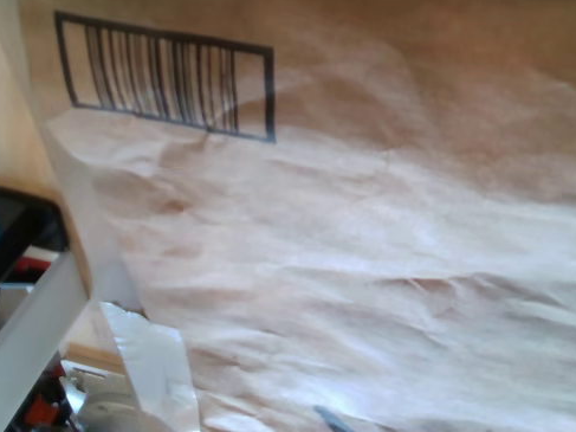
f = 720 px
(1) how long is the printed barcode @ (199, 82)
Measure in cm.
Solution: About 7cm.
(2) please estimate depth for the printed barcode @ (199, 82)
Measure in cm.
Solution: I'd say 23cm.
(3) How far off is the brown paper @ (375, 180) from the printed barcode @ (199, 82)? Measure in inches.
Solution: Roughly 3in.
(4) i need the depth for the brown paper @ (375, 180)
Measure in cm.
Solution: The depth is 25cm.
